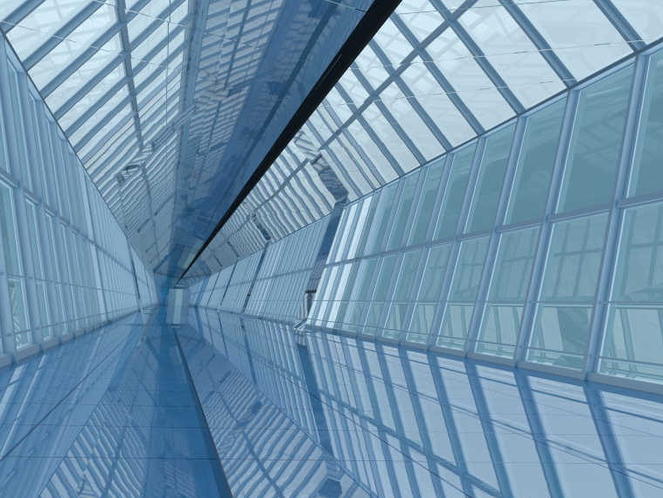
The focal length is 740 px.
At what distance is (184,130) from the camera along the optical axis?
14.5 m

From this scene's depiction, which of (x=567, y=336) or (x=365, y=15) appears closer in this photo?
(x=365, y=15)

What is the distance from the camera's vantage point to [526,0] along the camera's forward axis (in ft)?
24.5

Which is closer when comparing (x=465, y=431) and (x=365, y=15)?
(x=465, y=431)

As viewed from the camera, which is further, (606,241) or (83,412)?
(606,241)

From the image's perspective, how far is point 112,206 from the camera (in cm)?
2315

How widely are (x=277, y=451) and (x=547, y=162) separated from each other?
35942 mm

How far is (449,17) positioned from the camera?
25.1 ft

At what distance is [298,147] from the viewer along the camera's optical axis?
47.4 feet

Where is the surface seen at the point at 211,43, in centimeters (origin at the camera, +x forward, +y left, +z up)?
(915, 154, 256)

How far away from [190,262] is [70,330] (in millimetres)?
45673

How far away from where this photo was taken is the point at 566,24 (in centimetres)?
862

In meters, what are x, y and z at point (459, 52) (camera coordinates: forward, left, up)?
(9.16, -1.64, 2.43)

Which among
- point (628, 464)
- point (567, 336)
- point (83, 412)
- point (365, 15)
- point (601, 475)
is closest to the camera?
point (601, 475)

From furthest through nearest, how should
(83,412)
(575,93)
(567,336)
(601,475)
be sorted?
1. (567,336)
2. (575,93)
3. (83,412)
4. (601,475)

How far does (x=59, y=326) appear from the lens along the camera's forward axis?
12737mm

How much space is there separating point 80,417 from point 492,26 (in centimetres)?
583

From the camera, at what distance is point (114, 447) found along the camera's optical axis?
167 inches

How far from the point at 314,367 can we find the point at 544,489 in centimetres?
661

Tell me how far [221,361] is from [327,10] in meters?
5.20

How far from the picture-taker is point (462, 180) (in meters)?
37.1

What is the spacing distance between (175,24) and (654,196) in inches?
253

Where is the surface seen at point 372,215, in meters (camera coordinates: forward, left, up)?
(42.30, -2.25, 1.89)
